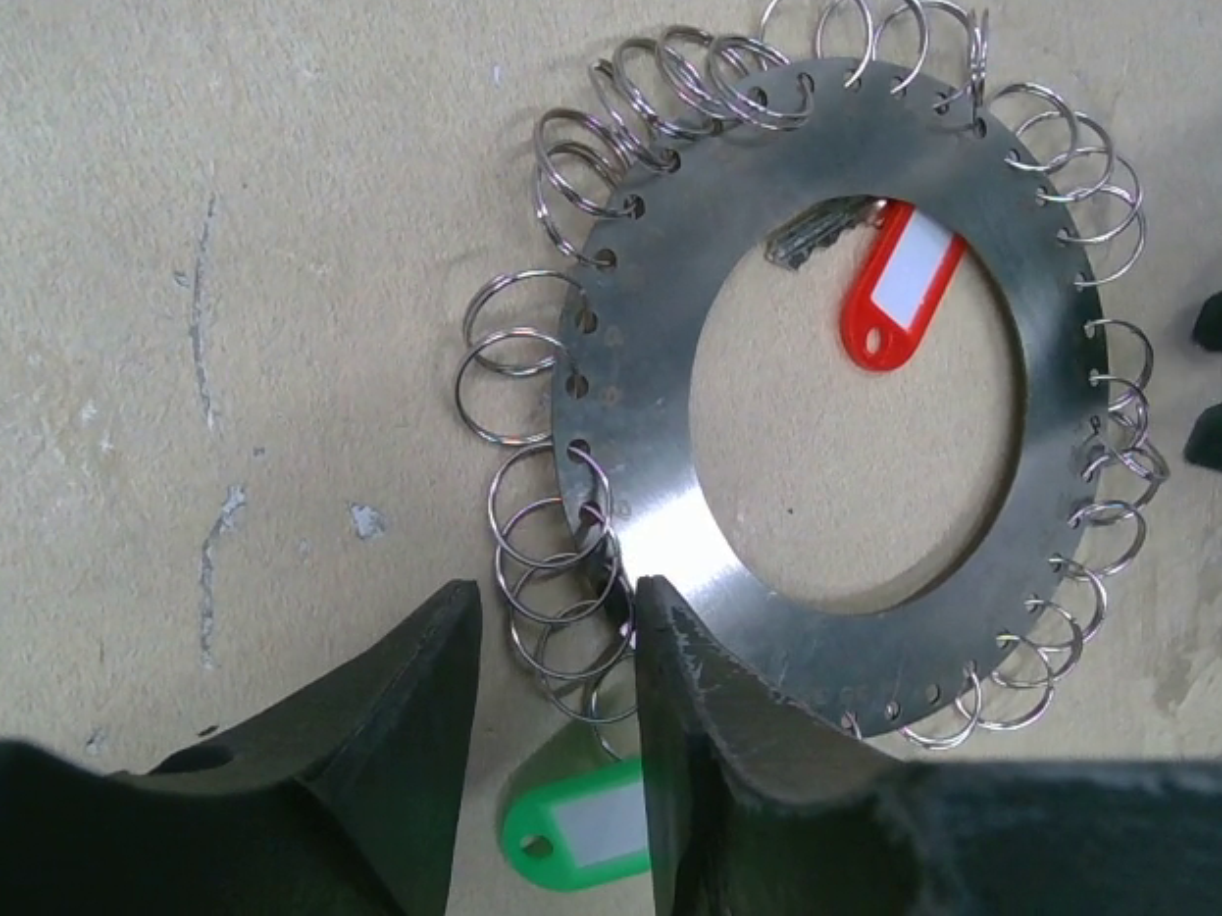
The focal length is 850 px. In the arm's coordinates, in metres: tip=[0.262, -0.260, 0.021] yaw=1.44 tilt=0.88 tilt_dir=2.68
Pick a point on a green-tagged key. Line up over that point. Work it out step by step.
Green-tagged key: at (583, 830)
Where the gripper would land: (543, 587)
Gap right in the picture ≈ 0.007 m
Gap up in the picture ≈ -0.043 m
Picture right, in the arm's axes = (cos(yaw), sin(yaw)) = (cos(1.44), sin(1.44)) = (0.130, 0.991)
Picture up, in the arm's axes = (-sin(yaw), cos(yaw)) = (-0.991, 0.130)
Move = gap right × picture right + gap up × picture up = 0.007 × (0.130, 0.991) + (-0.043) × (-0.991, 0.130) = (0.044, 0.001) m
Target = tip + move = (0.262, -0.260) + (0.044, 0.001) = (0.306, -0.259) m
Distance to move = √(0.044² + 0.001²) = 0.044 m
Already lined up (within 0.02 m)? 0.044 ≥ 0.02, so no
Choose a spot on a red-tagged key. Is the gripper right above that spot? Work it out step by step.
Red-tagged key: at (901, 279)
Where the gripper would land: (543, 587)
Gap right in the picture ≈ 0.077 m
Gap up in the picture ≈ 0.062 m
Picture right, in the arm's axes = (cos(yaw), sin(yaw)) = (cos(1.44), sin(1.44)) = (0.130, 0.991)
Picture up, in the arm's axes = (-sin(yaw), cos(yaw)) = (-0.991, 0.130)
Move = gap right × picture right + gap up × picture up = 0.077 × (0.130, 0.991) + 0.062 × (-0.991, 0.130) = (-0.051, 0.084) m
Target = tip + move = (0.262, -0.260) + (-0.051, 0.084) = (0.211, -0.176) m
Distance to move = √((-0.051)² + 0.084²) = 0.098 m
Lined up (within 0.02 m)? 0.098 ≥ 0.02, so no
